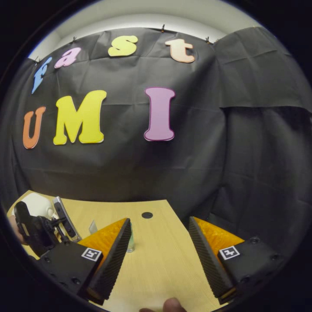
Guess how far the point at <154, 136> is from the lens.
73.5 cm
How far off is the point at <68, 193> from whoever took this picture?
71.1 cm
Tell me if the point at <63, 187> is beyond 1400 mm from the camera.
no
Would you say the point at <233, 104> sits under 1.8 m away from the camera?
yes
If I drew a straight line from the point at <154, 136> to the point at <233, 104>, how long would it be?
57.2 cm
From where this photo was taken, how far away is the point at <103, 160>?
70.2 cm
